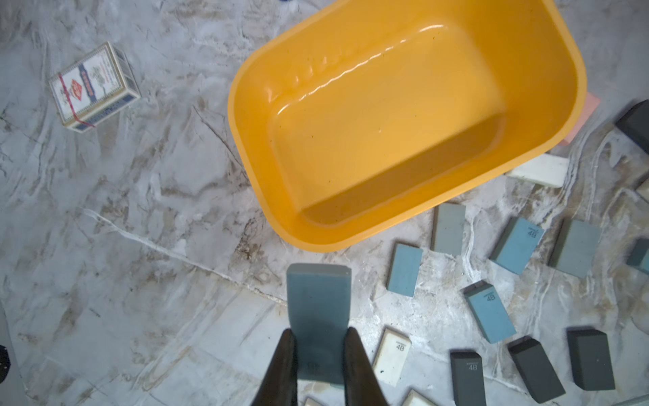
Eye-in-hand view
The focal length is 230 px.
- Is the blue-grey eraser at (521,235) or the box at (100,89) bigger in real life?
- The box.
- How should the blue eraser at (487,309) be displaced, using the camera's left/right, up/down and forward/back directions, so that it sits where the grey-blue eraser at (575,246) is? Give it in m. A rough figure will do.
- Right 0.07 metres, then up 0.05 metres, then back 0.01 metres.
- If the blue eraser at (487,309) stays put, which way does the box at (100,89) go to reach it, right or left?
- Right.
